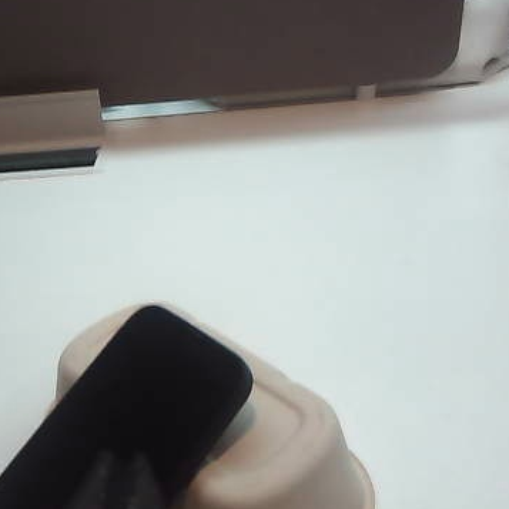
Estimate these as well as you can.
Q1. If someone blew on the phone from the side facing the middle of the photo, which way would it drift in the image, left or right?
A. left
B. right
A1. A.

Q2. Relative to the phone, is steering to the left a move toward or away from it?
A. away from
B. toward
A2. B.

